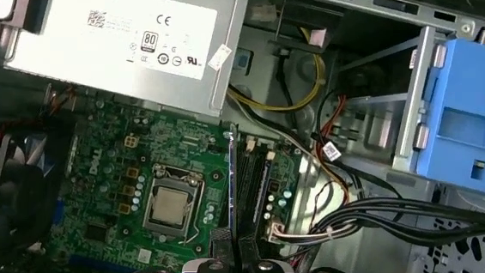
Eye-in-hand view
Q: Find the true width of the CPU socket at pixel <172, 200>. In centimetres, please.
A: roughly 4.5 centimetres
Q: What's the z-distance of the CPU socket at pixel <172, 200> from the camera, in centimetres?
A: roughly 33.4 centimetres
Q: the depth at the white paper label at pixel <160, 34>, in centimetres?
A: roughly 20.2 centimetres
